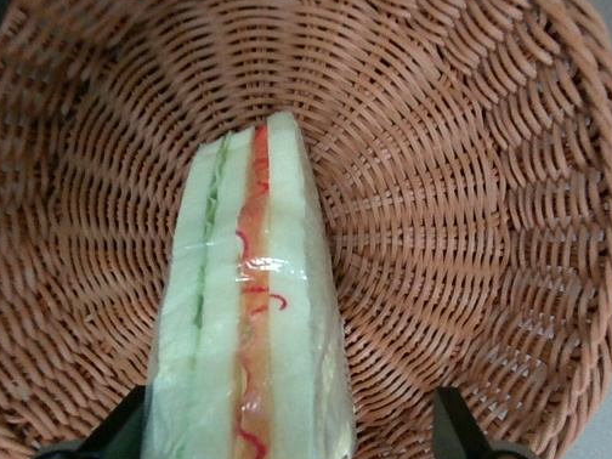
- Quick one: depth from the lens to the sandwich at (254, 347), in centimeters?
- 13.7 centimeters
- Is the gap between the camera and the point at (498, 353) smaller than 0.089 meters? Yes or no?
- no
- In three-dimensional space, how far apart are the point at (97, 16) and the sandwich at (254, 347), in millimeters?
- 159 millimeters
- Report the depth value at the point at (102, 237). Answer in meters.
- 0.230 meters
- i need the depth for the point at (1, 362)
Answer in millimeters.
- 214 millimeters
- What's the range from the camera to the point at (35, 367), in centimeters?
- 22.1 centimeters
